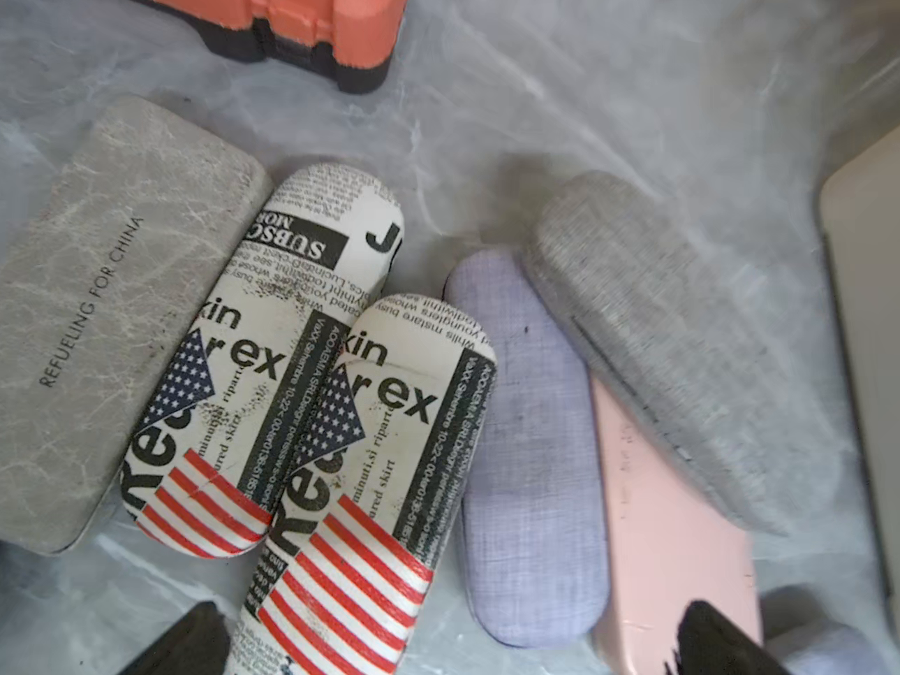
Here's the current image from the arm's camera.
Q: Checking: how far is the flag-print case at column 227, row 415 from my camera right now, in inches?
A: 6.7 in.
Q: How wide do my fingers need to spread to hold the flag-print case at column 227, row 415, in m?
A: 0.056 m.
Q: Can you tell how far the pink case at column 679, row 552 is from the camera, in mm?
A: 202 mm.
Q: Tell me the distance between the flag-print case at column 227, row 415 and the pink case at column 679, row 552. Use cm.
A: 19.1 cm.
